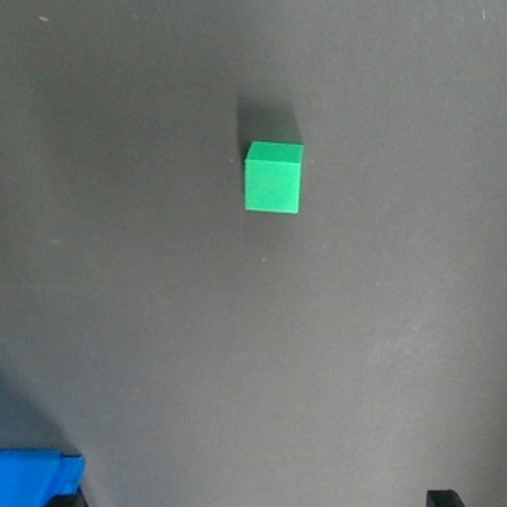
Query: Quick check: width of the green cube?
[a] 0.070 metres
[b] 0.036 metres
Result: b
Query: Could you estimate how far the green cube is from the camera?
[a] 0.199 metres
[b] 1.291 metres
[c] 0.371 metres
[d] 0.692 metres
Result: c
